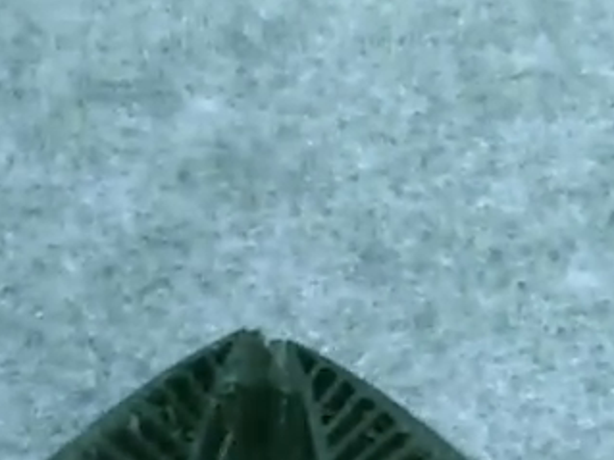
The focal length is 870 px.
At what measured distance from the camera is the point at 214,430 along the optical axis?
11.0cm

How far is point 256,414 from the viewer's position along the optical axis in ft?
0.387

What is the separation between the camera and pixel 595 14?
16.7cm

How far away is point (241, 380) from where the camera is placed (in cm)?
11.7

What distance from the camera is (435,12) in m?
0.170

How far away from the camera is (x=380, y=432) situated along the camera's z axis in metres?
0.109

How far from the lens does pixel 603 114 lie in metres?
0.166
